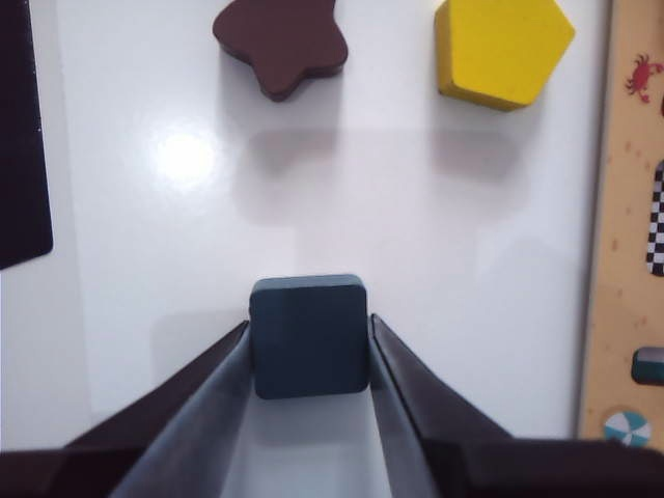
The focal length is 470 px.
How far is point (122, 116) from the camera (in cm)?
13.7
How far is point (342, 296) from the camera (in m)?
0.118
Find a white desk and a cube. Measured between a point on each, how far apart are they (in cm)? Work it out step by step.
White desk: pixel (157, 260), depth ≈ 14.4 cm
Cube: pixel (308, 334), depth ≈ 11.8 cm
Offset across the image ≈ 5.1 cm
Depth offset = 14.4 - 11.8 = 2.6 cm
Total distance = √(offset across the image² + depth offset²) = √(5.1² + 2.6²) = 5.7 cm
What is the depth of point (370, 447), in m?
0.158
